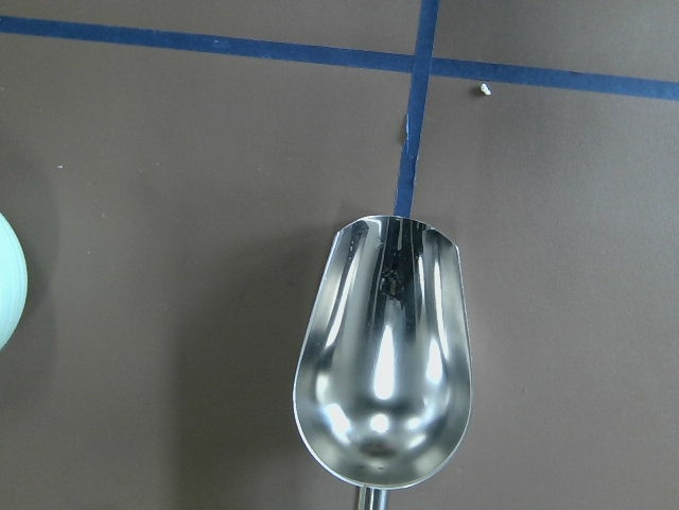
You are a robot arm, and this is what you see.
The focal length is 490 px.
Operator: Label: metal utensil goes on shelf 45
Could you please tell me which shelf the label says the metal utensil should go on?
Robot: Shelf 45
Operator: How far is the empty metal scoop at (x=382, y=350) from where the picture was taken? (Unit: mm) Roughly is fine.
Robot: 280 millimetres.
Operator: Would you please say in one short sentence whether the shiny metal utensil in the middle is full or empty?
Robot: The shiny metal utensil is empty.
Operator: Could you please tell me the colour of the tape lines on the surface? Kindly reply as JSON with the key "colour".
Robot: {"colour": "blue"}
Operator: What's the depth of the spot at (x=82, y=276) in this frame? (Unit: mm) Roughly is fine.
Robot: 312 millimetres.
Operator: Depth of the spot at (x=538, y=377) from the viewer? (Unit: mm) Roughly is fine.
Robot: 299 millimetres.
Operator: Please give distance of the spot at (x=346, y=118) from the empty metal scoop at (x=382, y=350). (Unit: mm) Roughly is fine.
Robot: 137 millimetres.
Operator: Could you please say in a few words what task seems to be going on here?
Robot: Probably getting ready to scoop something
